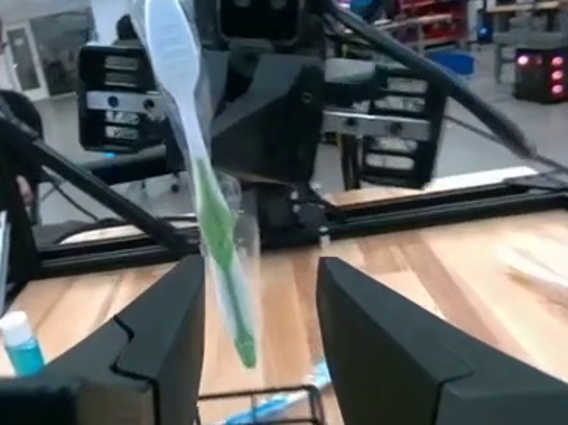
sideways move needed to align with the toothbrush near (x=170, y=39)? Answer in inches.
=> Something like 0.9 inches to the left.
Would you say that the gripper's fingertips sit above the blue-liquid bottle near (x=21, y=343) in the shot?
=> Yes.
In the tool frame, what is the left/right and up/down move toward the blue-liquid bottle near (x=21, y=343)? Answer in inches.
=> It's 6.9 inches to the left and 8.5 inches down.
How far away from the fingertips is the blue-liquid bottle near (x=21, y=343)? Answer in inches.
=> I estimate 14.9 inches.
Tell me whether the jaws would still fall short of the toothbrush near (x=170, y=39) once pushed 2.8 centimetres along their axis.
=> Yes.
